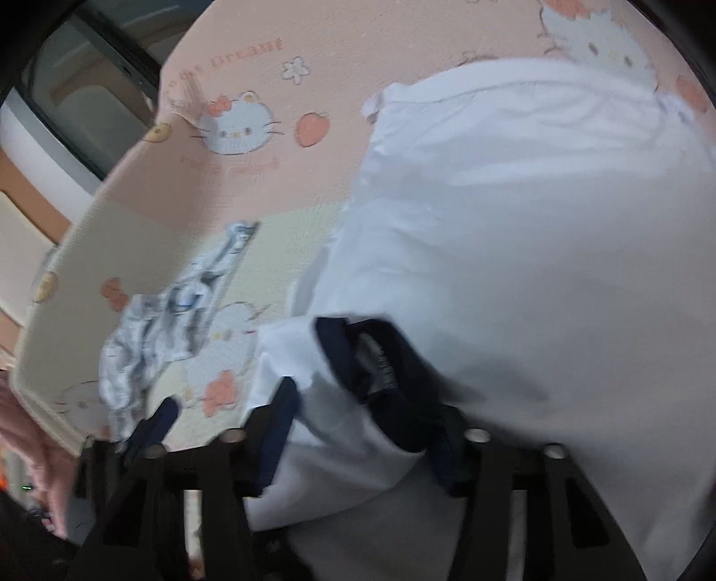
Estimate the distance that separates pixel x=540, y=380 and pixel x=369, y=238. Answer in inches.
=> 4.9 inches
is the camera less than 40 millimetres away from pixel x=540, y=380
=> no
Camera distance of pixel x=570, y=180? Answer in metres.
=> 0.123 metres
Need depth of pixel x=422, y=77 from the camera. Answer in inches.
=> 9.4 inches
